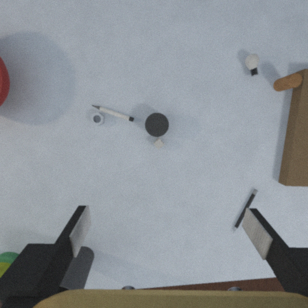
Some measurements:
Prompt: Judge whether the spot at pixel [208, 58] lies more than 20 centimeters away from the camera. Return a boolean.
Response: true

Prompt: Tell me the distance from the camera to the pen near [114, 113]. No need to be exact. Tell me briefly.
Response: Roughly 36 centimeters from the viewpoint.

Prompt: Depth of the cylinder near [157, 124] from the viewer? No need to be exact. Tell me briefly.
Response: Looks like 34 centimeters.

